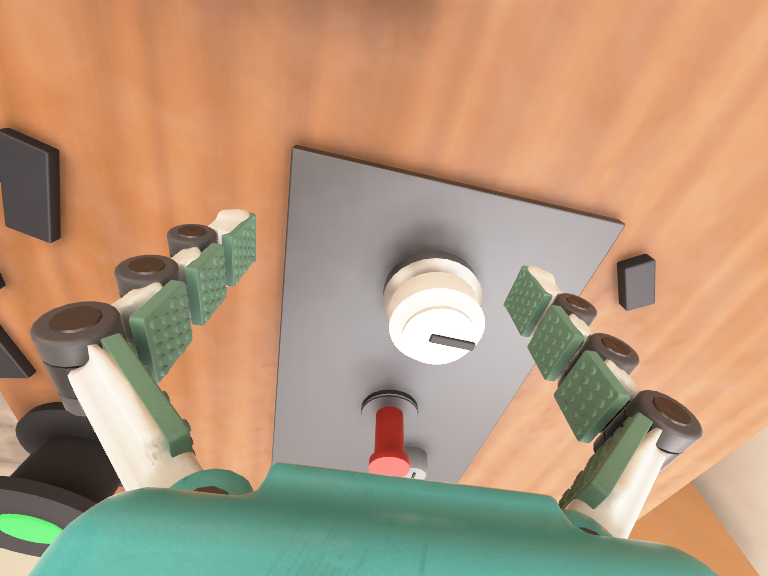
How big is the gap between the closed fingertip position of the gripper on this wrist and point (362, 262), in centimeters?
14.6

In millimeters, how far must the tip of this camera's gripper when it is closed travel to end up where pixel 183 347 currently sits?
85

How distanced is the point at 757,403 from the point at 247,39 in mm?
640

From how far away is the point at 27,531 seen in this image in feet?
1.273

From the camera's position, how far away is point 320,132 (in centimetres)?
24.8

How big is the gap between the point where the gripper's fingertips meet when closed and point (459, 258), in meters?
0.151

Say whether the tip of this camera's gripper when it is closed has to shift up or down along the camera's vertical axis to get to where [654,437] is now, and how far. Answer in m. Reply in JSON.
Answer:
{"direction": "down", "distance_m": 0.047}

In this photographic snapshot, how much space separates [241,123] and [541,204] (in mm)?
236

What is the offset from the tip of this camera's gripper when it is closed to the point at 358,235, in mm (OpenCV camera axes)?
(-24, -32, 130)

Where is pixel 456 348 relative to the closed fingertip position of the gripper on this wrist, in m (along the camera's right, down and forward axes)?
(0.055, 0.059, 0.113)

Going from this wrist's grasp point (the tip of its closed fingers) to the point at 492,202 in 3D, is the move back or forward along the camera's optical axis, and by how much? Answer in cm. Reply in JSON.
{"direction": "forward", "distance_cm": 11.3}

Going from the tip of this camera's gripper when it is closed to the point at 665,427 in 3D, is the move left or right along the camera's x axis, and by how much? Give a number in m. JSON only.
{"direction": "right", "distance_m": 0.067}

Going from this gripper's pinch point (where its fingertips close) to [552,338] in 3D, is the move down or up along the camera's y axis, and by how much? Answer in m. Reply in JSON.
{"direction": "down", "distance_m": 0.030}

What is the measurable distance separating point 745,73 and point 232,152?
0.362m

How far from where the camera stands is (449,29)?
21.4 centimetres

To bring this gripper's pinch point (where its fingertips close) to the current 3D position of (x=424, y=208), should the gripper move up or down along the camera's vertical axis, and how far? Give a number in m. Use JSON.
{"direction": "up", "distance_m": 0.052}

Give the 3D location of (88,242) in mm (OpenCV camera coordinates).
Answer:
(-266, -41, 301)

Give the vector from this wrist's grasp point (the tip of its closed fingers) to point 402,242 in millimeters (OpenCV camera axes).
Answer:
(13, -27, 133)

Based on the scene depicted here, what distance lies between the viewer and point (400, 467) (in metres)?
0.337

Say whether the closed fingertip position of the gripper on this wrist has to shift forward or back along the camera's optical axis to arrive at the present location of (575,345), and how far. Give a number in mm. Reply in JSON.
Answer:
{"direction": "back", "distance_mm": 38}
